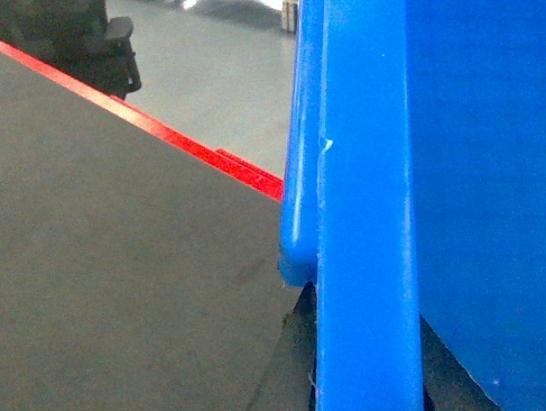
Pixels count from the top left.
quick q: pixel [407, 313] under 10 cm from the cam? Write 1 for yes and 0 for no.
1
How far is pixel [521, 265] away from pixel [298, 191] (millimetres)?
My estimate is 185 mm.
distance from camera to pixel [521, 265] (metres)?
It's roughly 0.220 m from the lens.
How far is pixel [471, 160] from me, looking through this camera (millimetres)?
Its depth is about 237 mm.
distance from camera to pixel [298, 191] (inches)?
It's roughly 3.3 in from the lens.
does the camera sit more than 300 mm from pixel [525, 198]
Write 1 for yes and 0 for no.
0
